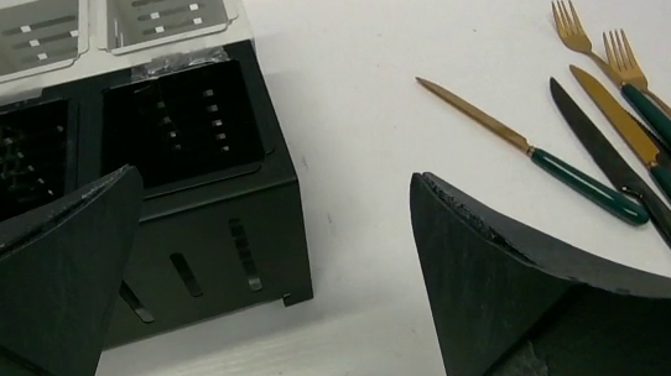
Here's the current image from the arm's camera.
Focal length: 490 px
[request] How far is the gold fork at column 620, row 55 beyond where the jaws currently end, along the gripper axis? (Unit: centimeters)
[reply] Still 24.1 cm.
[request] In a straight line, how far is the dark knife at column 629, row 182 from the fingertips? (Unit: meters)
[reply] Distance is 0.311 m.
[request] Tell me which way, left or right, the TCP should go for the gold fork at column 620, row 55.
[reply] right
